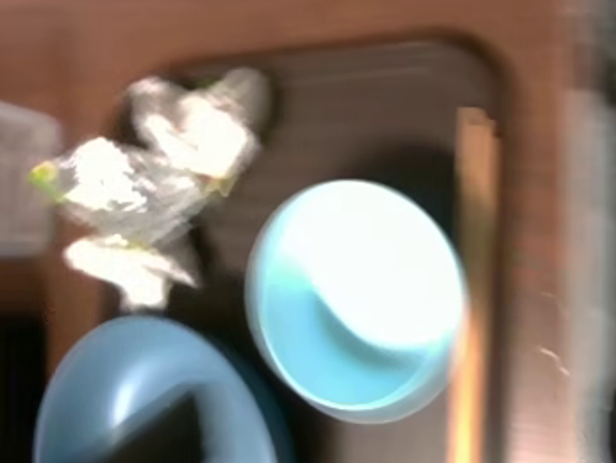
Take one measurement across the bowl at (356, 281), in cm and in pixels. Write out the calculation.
Real size ≈ 12.8 cm
Edges: (326, 411), (381, 186)
Size in pixels = sqrt((381 - 326)^2 + (411 - 186)^2) = 232 px
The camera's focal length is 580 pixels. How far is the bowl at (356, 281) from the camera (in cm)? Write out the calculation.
Distance = focal length * real size / size in pixels = 580 * 12.8 / 232 = 32.0 cm
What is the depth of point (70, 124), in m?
0.474
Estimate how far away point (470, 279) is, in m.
0.326
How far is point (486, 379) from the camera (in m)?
0.319
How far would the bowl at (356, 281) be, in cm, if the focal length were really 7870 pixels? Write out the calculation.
Distance = focal length * real size / size in pixels = 7870 * 12.8 / 232 = 434.2 cm
